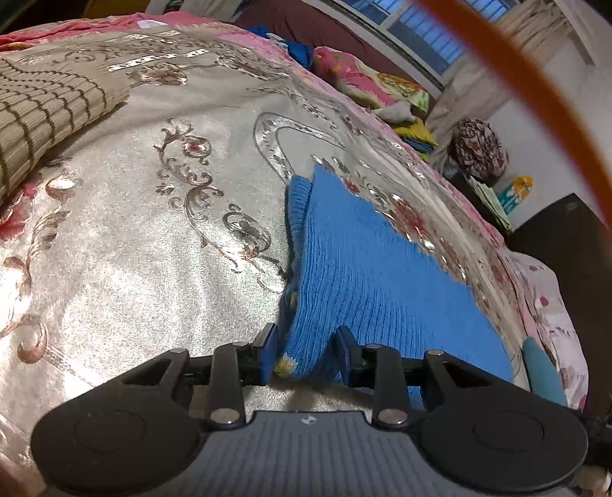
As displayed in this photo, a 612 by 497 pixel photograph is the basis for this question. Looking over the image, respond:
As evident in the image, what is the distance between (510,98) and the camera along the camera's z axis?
160.8 cm

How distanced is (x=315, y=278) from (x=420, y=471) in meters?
0.136

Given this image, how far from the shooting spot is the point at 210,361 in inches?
3.79

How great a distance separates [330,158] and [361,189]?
0.065m

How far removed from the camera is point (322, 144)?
1.341 feet

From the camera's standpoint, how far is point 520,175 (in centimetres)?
157.6

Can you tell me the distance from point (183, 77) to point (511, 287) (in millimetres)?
1116

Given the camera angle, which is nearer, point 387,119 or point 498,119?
point 387,119

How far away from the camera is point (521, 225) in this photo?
4.440 ft

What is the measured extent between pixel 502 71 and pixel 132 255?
2.487 meters

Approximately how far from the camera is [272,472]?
0.043 m

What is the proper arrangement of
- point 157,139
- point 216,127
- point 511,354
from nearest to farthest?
point 157,139 → point 216,127 → point 511,354

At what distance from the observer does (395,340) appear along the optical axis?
169 millimetres

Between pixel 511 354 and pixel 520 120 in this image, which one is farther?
pixel 520 120

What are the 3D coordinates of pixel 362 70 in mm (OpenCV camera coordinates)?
(327, -1181, 1415)

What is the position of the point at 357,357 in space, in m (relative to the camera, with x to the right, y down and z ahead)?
(0.019, 0.036, 0.107)

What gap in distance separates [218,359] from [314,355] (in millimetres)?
68

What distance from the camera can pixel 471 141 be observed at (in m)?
1.608

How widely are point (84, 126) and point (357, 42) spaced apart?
203.6 cm

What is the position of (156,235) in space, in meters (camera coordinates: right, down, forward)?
(-0.090, -0.018, 0.152)

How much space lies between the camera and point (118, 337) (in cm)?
11.2

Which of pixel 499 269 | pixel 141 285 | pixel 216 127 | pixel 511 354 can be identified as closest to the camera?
pixel 141 285

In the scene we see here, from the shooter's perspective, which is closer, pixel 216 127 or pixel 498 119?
pixel 216 127
